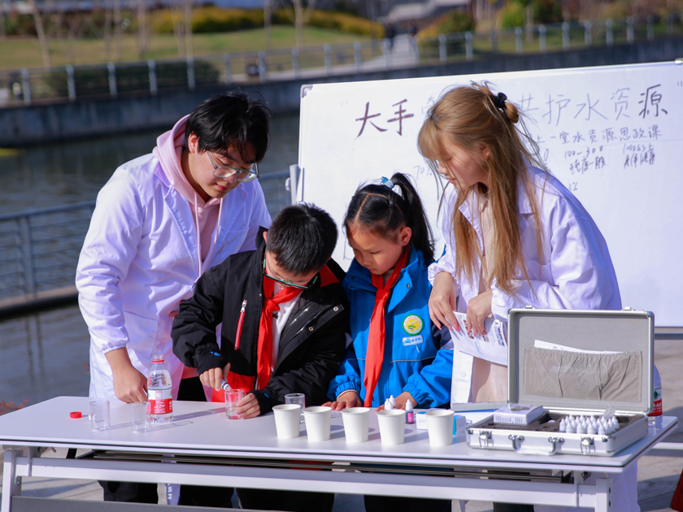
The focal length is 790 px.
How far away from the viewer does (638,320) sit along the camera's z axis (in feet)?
6.85

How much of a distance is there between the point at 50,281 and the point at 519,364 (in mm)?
7507

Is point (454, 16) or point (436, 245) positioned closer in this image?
point (436, 245)

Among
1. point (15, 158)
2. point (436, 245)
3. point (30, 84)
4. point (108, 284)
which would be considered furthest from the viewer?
point (30, 84)

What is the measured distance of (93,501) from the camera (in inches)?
90.6

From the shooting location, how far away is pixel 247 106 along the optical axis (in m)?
2.61

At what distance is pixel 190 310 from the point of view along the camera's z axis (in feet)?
8.85

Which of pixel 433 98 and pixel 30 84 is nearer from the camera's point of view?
pixel 433 98

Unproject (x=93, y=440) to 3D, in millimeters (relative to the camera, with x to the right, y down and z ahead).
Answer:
(-692, 515, 2205)

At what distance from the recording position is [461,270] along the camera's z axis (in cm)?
255

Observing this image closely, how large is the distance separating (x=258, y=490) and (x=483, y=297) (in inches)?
42.1

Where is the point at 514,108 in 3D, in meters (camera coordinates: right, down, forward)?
(0.51, -0.44, 2.34)

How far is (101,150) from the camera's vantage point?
1994cm

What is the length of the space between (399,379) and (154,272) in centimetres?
94

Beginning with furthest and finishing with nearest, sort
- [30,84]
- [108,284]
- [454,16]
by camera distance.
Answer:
[454,16], [30,84], [108,284]

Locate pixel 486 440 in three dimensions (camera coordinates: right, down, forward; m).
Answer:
(0.36, 0.45, 1.94)

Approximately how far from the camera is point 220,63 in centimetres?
2964

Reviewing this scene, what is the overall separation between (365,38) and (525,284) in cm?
4105

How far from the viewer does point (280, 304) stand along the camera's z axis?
2.66 metres

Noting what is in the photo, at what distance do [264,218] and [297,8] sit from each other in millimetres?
36161

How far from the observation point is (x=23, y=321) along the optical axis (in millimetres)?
7264

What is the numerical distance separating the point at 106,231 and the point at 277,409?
0.93m

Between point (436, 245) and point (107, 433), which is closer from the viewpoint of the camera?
point (107, 433)
